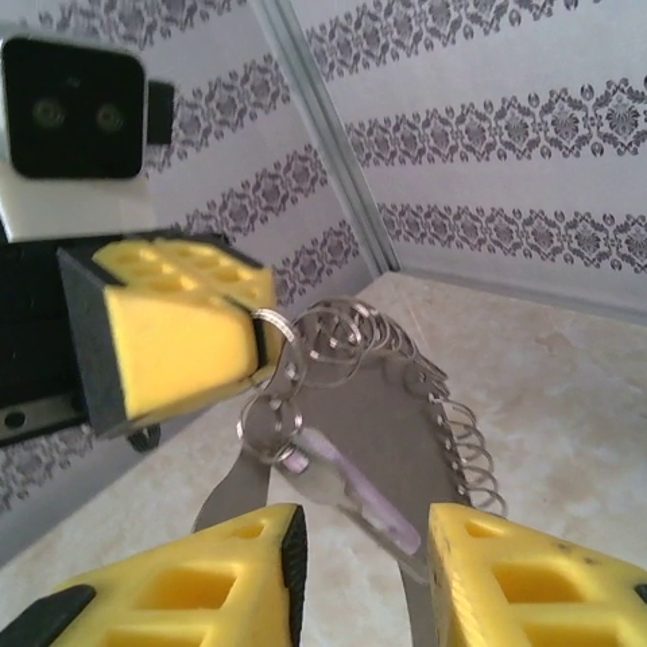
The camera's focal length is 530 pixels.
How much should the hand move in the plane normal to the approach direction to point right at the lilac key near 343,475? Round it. left 0.01 meters / down 0.02 meters
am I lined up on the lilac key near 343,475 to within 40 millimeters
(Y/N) Y
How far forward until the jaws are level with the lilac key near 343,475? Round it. about 0.04 meters
